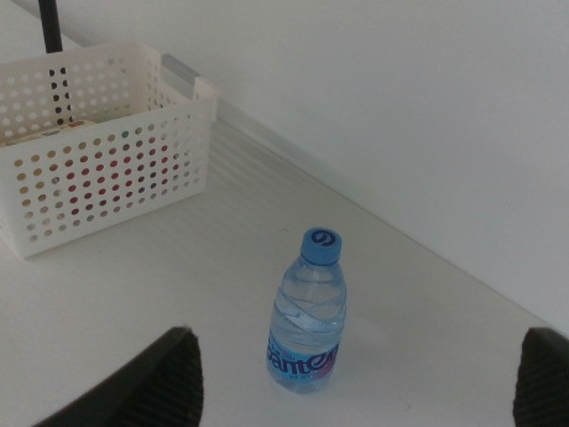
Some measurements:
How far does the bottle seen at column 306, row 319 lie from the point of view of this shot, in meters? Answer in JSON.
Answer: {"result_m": 0.451}
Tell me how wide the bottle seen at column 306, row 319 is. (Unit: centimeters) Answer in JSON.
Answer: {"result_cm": 6.2}
